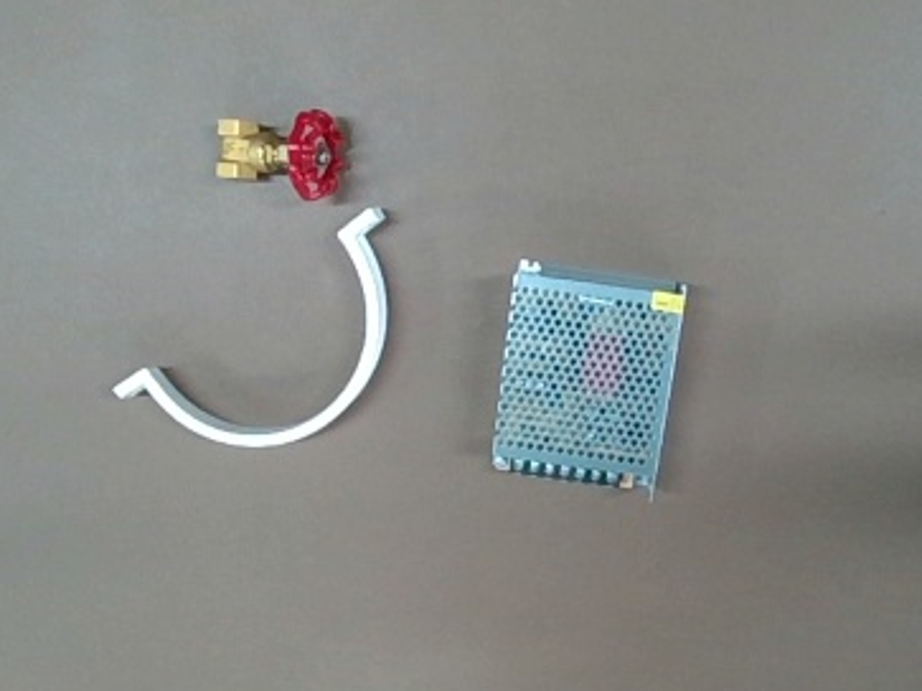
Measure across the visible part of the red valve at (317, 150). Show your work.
True span ~ 4.9 cm
Edge pixels: (317, 110), (317, 199)
Span in pixels = 199 - 110 = 89 px
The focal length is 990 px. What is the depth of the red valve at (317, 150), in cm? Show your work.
Depth = focal length * true span / span in pixels = 990 * 4.9 / 89 = 54.5 cm
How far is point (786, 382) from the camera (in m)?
0.61
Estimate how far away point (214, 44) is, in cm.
58.5
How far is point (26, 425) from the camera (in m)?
0.64
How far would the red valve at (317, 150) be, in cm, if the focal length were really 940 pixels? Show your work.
Depth = focal length * true span / span in pixels = 940 * 4.9 / 89 = 51.8 cm
